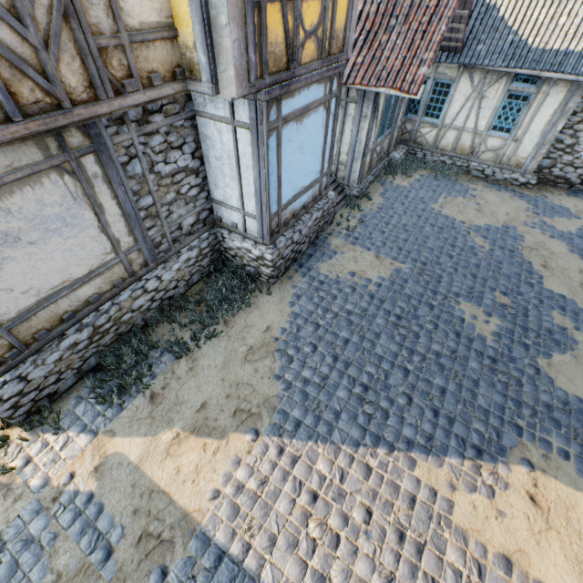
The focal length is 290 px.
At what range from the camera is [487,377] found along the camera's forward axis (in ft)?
18.8

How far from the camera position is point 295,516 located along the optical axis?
164 inches

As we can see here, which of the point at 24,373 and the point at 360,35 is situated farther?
the point at 360,35

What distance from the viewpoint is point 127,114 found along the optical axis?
4414 millimetres

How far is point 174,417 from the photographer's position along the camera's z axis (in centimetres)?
505

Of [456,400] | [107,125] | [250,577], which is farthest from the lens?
[456,400]

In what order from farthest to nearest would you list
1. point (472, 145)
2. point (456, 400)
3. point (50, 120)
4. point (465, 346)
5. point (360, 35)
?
point (472, 145) → point (360, 35) → point (465, 346) → point (456, 400) → point (50, 120)

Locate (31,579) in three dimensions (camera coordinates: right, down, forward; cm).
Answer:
(-328, 364, 368)

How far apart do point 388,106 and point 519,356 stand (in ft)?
26.9

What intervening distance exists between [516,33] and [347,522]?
13867 millimetres

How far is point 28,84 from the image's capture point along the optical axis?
2982 millimetres

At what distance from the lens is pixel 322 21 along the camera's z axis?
521cm

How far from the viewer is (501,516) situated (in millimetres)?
4242

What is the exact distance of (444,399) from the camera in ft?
17.7

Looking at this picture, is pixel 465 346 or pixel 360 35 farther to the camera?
pixel 360 35

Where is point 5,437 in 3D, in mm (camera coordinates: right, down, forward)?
(-4572, 2333, 4652)

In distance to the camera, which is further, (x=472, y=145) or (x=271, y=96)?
(x=472, y=145)

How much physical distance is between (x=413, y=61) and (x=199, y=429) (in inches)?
371

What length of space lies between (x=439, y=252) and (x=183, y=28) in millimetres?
7553

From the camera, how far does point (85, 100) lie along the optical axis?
3.44 metres

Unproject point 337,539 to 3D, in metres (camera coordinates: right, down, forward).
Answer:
(0.63, 3.42, 4.02)

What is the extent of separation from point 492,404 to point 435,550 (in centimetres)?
266

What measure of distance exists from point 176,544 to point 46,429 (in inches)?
115
